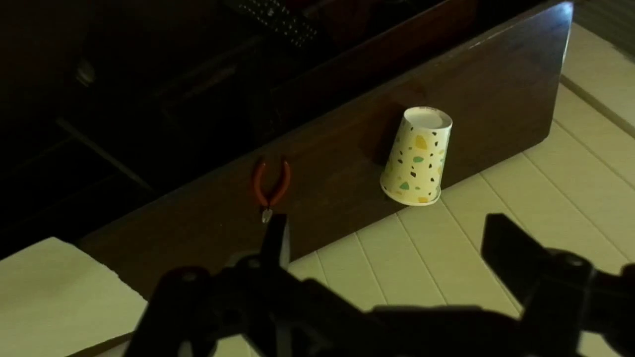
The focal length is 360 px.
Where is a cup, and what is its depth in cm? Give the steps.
Position in the image: (413, 170)
Edge pixels: (407, 204), (423, 106)
Span in the image = √((423 − 407)² + (204 − 106)²) = 99 px
Actual span ≈ 13.0 cm
Depth = focal length × actual span / span in the image = 360 × 13.0 / 99 = 47.3 cm
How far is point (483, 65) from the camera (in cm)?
45.4
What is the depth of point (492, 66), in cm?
46.0
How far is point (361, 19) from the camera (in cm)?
62.7
